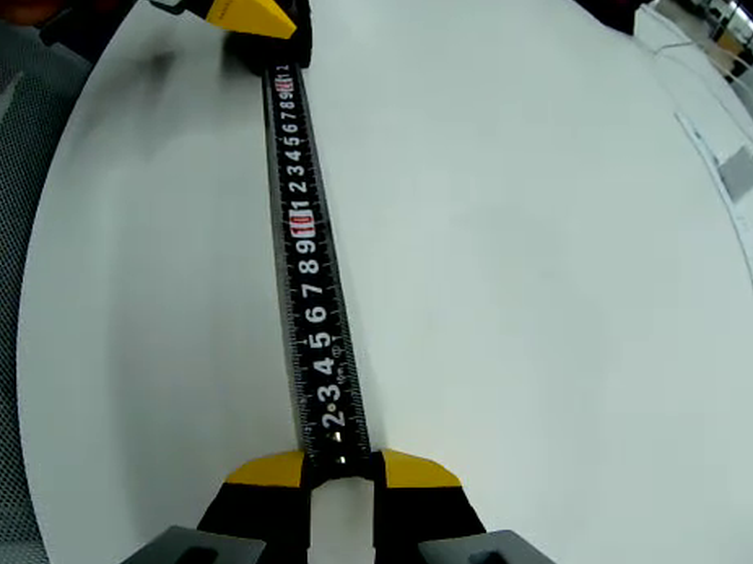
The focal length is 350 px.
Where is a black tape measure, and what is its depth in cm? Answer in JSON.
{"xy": [324, 371], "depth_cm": 11.7}
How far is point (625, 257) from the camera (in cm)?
14.6
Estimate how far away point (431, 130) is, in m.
0.17
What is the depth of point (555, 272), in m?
0.14
